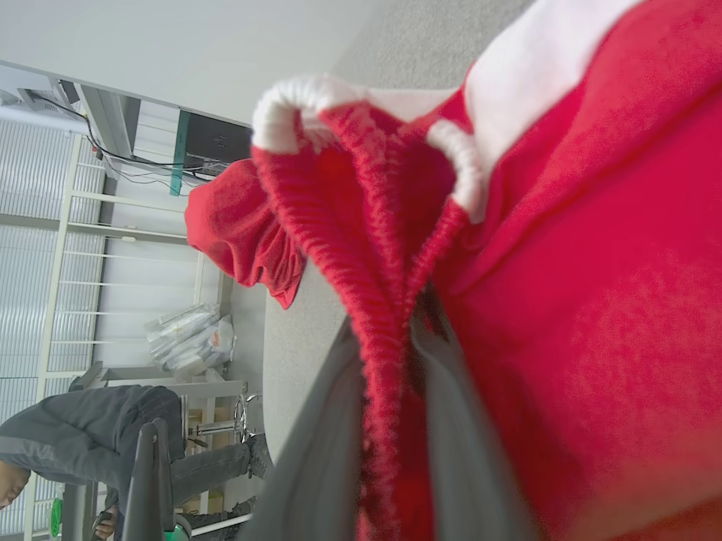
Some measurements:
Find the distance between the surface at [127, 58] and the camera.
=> 848 millimetres
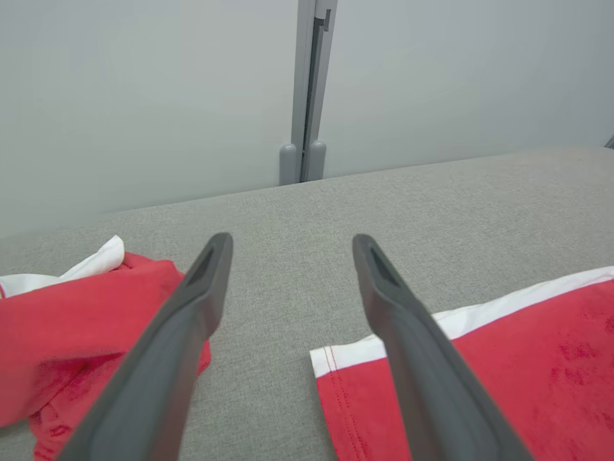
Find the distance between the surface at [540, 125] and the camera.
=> 846 millimetres
